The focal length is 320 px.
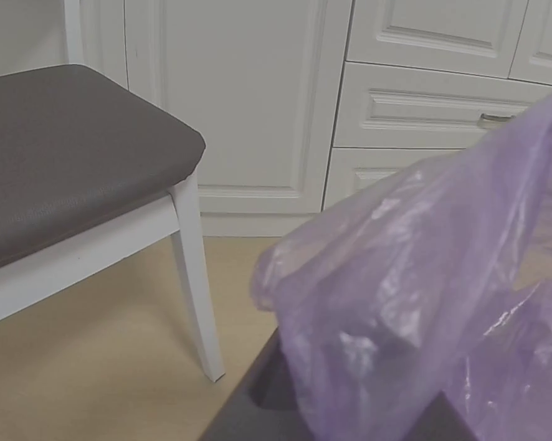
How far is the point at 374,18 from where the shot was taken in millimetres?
474

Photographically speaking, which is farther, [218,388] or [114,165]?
[218,388]

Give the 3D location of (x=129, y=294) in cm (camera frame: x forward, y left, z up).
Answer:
(66.5, 29.7, -16.1)

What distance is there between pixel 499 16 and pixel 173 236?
2.301 ft

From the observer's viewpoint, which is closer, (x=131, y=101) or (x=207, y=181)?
(x=131, y=101)

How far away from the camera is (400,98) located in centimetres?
57.7

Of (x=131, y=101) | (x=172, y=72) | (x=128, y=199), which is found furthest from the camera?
(x=172, y=72)

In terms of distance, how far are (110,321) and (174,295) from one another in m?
0.135

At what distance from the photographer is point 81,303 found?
0.629 metres

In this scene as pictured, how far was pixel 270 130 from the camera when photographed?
0.617 m

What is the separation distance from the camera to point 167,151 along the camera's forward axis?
0.263 metres

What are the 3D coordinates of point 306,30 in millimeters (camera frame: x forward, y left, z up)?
(488, -46, 322)

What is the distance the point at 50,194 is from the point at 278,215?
58.9 centimetres

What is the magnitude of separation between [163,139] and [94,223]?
91mm

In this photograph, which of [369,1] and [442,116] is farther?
[442,116]

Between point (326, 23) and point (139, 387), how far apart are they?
0.691 m

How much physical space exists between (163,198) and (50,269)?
11.2cm

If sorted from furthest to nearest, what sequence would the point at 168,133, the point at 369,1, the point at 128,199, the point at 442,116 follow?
the point at 442,116, the point at 369,1, the point at 168,133, the point at 128,199

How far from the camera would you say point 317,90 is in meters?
0.563

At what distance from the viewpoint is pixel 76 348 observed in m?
0.558

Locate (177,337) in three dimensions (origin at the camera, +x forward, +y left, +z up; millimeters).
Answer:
(604, 181, -218)

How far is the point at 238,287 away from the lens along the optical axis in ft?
2.316

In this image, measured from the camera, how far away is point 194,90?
1.829 ft
